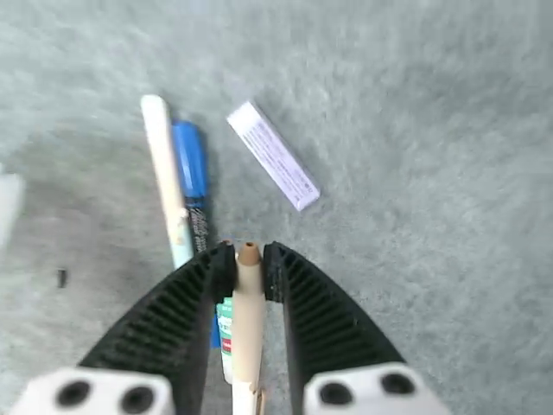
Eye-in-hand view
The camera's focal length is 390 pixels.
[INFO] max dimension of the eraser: 0.06 m
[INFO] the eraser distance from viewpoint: 0.20 m
